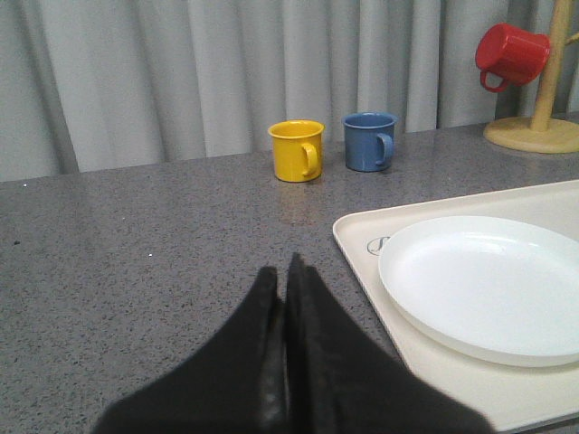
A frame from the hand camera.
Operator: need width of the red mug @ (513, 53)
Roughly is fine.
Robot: Around 0.09m.
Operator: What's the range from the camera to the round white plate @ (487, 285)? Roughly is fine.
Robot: Around 0.38m.
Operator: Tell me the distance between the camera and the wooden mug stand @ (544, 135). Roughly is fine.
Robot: Around 0.69m.
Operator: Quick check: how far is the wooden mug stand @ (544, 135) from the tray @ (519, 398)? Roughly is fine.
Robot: Around 0.52m.
